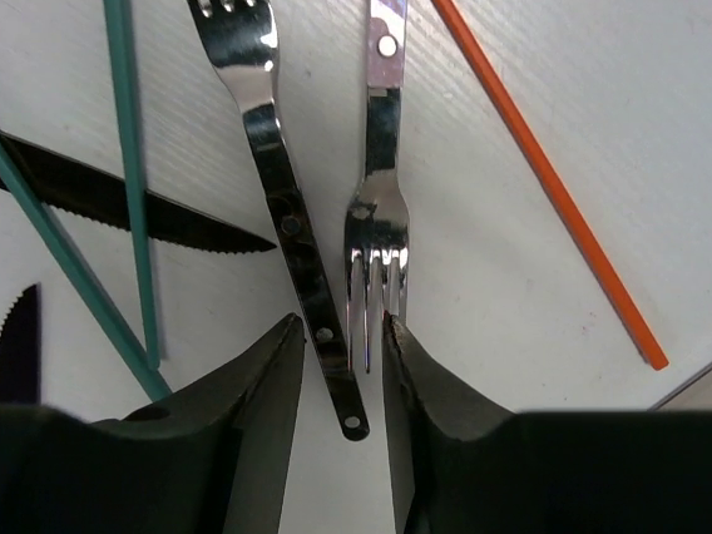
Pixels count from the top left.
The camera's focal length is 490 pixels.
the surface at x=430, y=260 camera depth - 19 cm.
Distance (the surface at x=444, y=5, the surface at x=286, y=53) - 5 cm.
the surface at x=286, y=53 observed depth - 16 cm.
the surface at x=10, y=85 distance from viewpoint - 16 cm.
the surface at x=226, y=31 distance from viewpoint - 15 cm.
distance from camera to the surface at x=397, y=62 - 15 cm.
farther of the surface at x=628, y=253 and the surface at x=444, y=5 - The surface at x=628, y=253.
